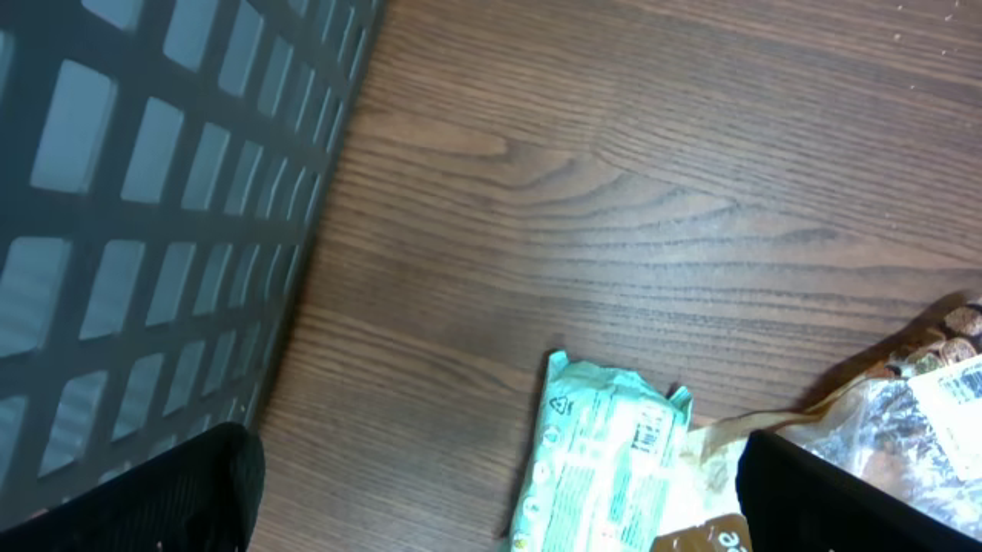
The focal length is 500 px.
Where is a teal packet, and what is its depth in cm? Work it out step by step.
Position in the image: (611, 428)
Opposite edges: (534, 451), (668, 484)
Size in pixels = √((668 − 534)² + (484 − 451)²) = 138 px
Real size ≈ 7.1 cm
Distance from the camera = focal length × real size / size in pixels = 500 × 7.1 / 138 = 25.7 cm
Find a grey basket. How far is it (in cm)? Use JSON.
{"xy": [178, 98], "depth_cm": 13.1}
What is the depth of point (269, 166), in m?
0.195
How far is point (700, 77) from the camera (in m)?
0.273
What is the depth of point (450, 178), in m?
0.283
